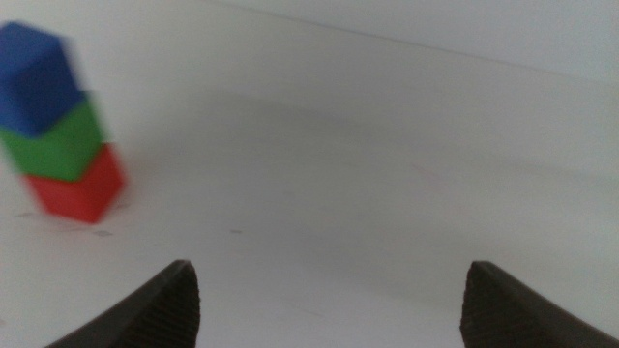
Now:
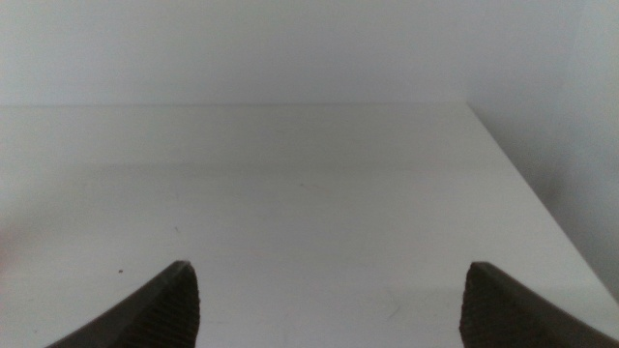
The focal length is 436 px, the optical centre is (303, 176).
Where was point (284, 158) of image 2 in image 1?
[411, 124]
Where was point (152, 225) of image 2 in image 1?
[273, 183]
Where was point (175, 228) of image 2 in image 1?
[294, 193]
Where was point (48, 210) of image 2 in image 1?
[180, 140]
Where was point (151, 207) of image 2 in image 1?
[273, 160]
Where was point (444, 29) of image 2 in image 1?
out of view
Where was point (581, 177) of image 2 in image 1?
out of view
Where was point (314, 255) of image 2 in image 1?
[427, 264]
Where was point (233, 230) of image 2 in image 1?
[349, 210]
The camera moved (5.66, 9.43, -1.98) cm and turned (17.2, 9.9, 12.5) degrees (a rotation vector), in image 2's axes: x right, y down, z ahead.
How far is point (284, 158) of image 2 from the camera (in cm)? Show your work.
Same point in image 1: (411, 124)
Lens distortion: small
Without the rotation = (411, 124) rotated by (-17.2, -9.9, -12.5) degrees = (335, 241)
Disparity in y = 241 − 158 = 83 px
Pixels from centre = 241 − 176 = 65 px
Depth = (focal length × move down − pixels from centre × move ahead) ÷ disparity = (436 × 9.43 − 65 × (-1.98)) ÷ 83 = (4111.48 − (-128.7)) ÷ 83 = 4240.18 ÷ 83 = 51.1 cm
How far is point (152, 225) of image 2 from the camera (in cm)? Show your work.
Same point in image 1: (273, 183)
Lens distortion: small
Without the rotation = (273, 183) rotated by (-17.2, -9.9, -12.5) degrees = (209, 336)
Disparity in y = 336 − 225 = 111 px
Pixels from centre = 336 − 176 = 160 px
Depth = (focal length × move down − pixels from centre × move ahead) ÷ disparity = (436 × 9.43 − 160 × (-1.98)) ÷ 111 = (4111.48 − (-316.8)) ÷ 111 = 4428.28 ÷ 111 = 39.9 cm
